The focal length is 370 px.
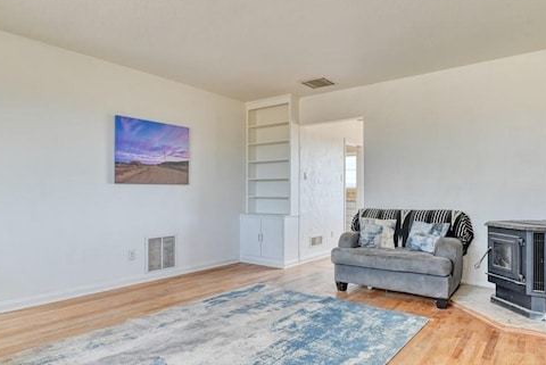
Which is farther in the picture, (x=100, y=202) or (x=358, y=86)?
(x=358, y=86)

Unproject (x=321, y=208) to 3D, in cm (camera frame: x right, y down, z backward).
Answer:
(80, 44, -619)

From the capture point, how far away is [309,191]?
234 inches

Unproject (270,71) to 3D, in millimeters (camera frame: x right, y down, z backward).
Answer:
(-32, -1311, -4434)

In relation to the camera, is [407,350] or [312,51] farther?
[312,51]

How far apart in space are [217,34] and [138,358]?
8.88 feet

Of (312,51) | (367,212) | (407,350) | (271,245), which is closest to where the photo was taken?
(407,350)

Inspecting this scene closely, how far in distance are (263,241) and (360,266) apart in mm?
1997

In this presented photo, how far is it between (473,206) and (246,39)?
3046mm

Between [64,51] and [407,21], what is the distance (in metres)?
3.29

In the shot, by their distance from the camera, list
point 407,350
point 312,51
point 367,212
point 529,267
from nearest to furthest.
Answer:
point 407,350 < point 529,267 < point 312,51 < point 367,212

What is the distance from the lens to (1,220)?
3380 mm

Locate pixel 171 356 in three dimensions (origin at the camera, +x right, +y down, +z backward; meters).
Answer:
(-0.66, 1.13, -2.40)

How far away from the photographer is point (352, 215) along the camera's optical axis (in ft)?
24.4

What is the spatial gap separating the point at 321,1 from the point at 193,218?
3283 mm

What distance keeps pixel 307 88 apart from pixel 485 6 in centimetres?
258

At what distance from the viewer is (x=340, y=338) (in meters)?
2.69

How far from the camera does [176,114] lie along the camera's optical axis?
4.93 metres

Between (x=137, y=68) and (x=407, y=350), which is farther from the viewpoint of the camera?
(x=137, y=68)

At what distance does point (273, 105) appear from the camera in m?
5.78

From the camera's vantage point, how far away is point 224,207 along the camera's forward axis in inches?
220

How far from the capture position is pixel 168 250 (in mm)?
4769

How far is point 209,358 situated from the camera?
236 cm
